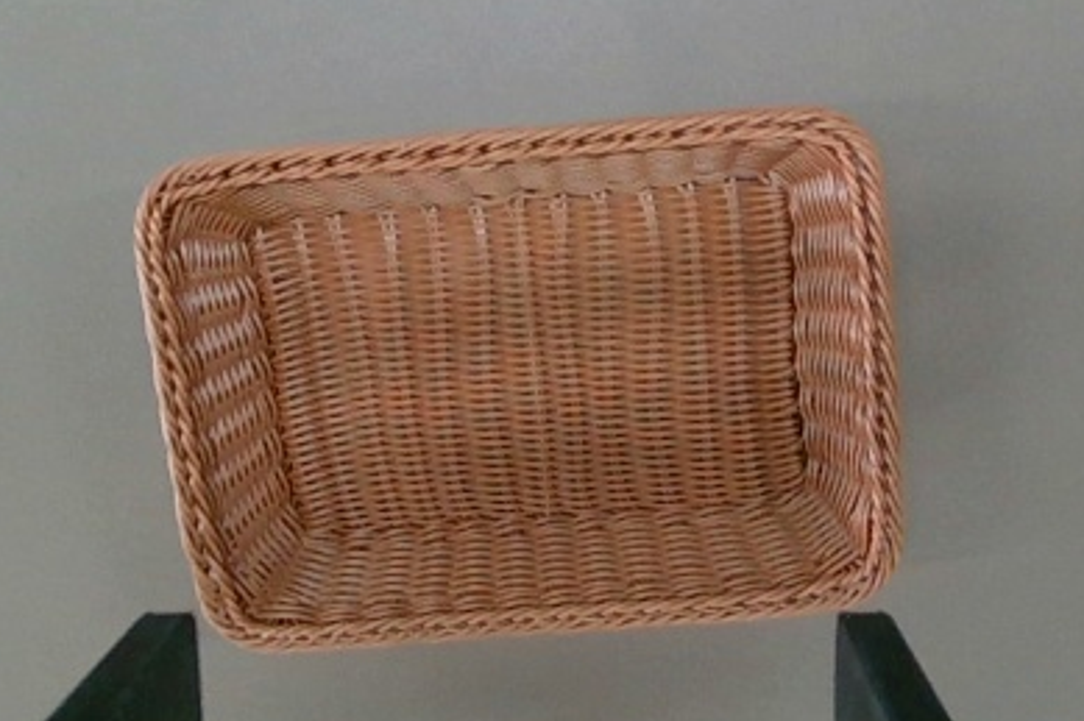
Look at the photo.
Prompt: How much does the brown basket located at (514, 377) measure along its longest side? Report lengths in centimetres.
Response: 34.3 centimetres

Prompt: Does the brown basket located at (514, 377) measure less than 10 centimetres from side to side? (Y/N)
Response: N

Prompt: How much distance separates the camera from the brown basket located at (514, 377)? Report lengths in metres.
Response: 0.564 metres

